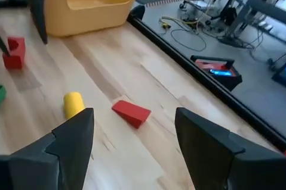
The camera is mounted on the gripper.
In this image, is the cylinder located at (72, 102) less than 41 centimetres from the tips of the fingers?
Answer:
yes
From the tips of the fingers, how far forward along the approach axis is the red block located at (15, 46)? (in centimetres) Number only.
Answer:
28.5
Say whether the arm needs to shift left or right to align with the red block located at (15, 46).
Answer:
left
